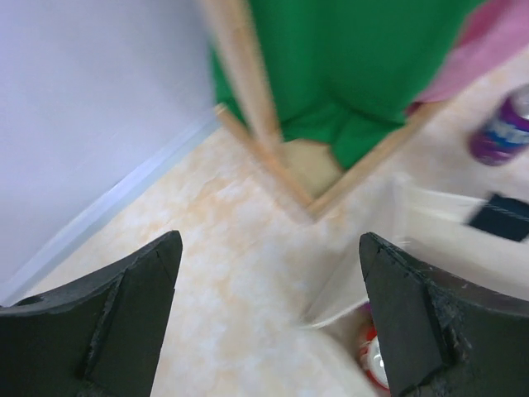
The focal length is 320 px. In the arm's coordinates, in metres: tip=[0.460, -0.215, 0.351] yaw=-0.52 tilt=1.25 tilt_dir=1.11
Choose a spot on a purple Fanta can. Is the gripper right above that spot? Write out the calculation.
Purple Fanta can: pixel (502, 138)
Where the gripper would land: (316, 298)
Gap right in the image ~ 0.245 m
Gap up in the image ~ 0.180 m
Image right, in the arm's axes = (cos(yaw), sin(yaw)) = (cos(-0.52), sin(-0.52)) = (0.868, -0.497)
Image up, in the arm's axes = (-sin(yaw), cos(yaw)) = (0.497, 0.868)
Move = gap right * image right + gap up * image up = 0.245 * (0.868, -0.497) + 0.180 * (0.497, 0.868) = (0.302, 0.034) m
New position = tip + move = (0.460, -0.215) + (0.302, 0.034) = (0.762, -0.181) m
Distance to move = sqrt(0.302**2 + 0.034**2) = 0.304 m
Lined up (within 0.02 m)? 0.304 >= 0.02, so no
